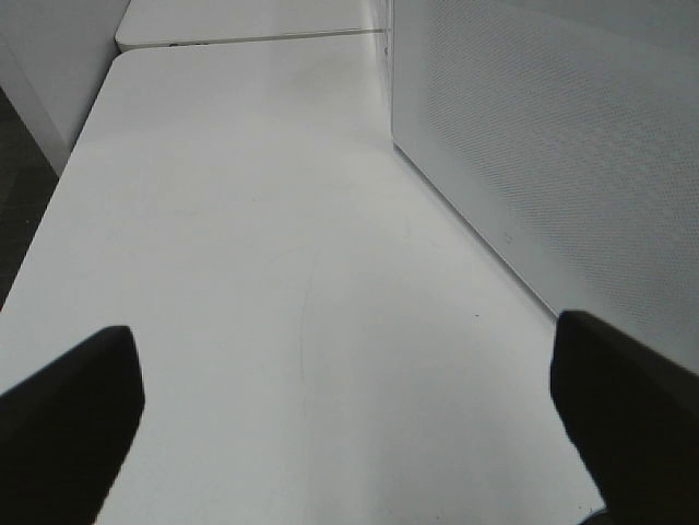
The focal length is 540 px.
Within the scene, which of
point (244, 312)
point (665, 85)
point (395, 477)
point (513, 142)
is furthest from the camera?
point (244, 312)

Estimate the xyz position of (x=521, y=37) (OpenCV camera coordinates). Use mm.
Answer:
(100, -116, 314)

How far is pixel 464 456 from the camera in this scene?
0.34 metres

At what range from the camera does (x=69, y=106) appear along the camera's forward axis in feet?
1.88

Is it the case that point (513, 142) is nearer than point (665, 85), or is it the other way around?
point (665, 85)

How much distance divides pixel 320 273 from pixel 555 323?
181 mm

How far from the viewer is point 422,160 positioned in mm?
486

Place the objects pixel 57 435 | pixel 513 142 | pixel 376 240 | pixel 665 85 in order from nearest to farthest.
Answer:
pixel 57 435
pixel 665 85
pixel 513 142
pixel 376 240

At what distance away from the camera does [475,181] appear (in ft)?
1.37

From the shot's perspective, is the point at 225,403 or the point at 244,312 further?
the point at 244,312

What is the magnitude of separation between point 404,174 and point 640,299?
24.7 centimetres

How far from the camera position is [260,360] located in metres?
0.39

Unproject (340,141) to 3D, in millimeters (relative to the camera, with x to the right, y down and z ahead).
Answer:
(-7, -98, 544)

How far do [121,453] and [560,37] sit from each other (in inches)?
11.04

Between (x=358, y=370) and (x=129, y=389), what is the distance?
0.27 m

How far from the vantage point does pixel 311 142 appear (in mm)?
545

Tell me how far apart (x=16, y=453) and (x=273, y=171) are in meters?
0.45

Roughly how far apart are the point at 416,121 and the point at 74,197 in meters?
0.33

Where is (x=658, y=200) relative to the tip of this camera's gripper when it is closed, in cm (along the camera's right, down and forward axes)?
(15.4, -5.1, 15.0)

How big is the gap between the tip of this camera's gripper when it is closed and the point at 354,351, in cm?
27.1

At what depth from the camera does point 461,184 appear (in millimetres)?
440

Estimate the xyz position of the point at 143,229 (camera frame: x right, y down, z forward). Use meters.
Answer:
(-0.181, -0.009, 0.480)

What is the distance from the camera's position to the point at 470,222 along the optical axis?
17.83 inches

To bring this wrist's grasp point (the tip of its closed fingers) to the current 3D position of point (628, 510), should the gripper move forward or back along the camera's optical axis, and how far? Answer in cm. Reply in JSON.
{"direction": "back", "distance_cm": 2.5}

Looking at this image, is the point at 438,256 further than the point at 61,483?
Yes

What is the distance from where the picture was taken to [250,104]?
1.948 feet

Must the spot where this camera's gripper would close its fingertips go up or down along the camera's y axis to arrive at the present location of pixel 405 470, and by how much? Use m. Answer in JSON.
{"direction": "down", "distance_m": 0.110}
